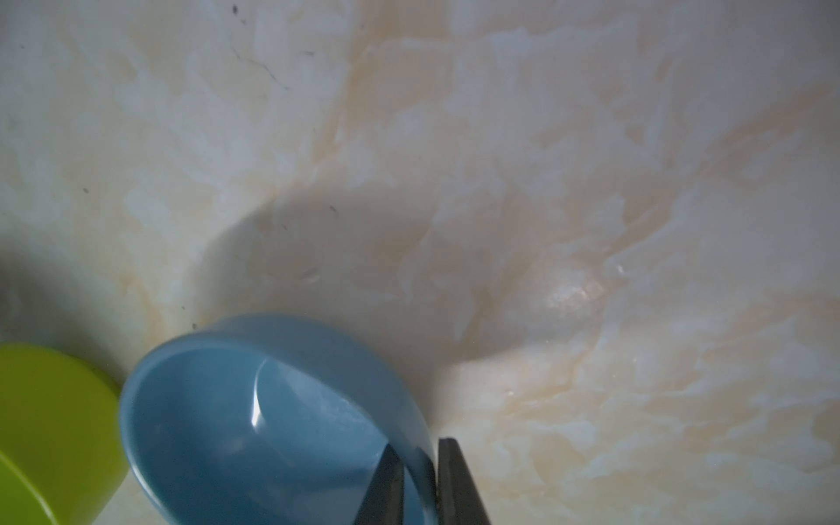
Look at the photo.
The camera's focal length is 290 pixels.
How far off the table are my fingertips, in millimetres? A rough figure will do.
30 millimetres
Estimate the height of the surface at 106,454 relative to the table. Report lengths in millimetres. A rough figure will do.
26 millimetres
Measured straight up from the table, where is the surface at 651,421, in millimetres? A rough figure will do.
0 millimetres
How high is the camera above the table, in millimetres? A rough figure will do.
99 millimetres
